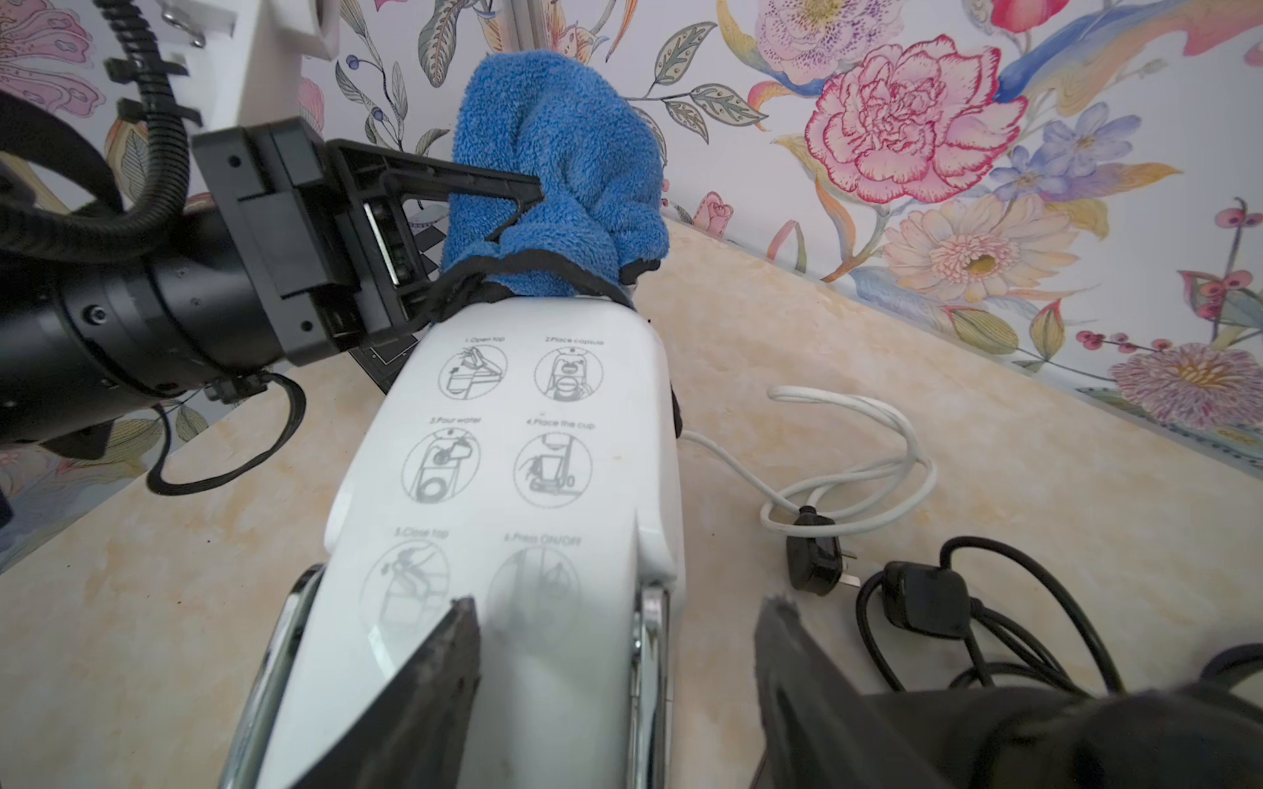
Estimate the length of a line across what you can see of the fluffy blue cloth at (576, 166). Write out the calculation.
Real span: about 9.1 cm
Endpoints: (452, 158), (662, 172)
Apparent span = sqrt((662 - 452)^2 + (172 - 158)^2) = 210 px
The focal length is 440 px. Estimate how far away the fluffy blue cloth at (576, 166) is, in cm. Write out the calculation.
Distance from the camera = focal length * real span / apparent span = 440 * 9.1 / 210 = 19.1 cm
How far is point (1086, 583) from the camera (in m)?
0.312
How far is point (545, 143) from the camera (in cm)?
18.0
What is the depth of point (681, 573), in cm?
11.3
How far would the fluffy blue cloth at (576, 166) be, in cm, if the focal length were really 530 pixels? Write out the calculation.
Distance from the camera = focal length * real span / apparent span = 530 * 9.1 / 210 = 23.0 cm
